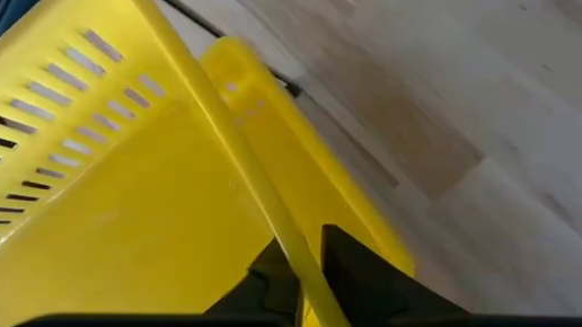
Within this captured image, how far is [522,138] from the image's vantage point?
20.0 centimetres

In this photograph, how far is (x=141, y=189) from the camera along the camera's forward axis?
0.180 metres

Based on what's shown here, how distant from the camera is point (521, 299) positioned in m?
0.196

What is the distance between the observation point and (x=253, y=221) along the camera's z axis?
0.573 ft

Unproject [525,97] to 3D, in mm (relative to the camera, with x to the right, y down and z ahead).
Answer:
(127, -36, 200)

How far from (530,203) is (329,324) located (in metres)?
0.175

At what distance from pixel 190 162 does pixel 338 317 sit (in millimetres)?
127

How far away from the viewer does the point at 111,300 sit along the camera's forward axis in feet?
0.580

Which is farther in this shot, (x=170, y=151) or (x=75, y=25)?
(x=170, y=151)

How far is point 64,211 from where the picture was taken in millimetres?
183

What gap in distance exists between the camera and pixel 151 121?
182 mm

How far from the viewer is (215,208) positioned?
176 mm

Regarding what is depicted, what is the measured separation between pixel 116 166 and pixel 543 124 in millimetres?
224

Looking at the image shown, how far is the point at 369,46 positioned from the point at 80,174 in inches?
7.20

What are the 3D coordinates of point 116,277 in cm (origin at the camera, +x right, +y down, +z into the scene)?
(-8.7, 5.7, 17.7)

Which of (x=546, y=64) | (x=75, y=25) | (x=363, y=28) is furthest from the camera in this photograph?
(x=363, y=28)

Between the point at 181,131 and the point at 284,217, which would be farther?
the point at 181,131

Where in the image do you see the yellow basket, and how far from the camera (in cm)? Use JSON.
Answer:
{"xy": [126, 221], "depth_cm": 17.9}
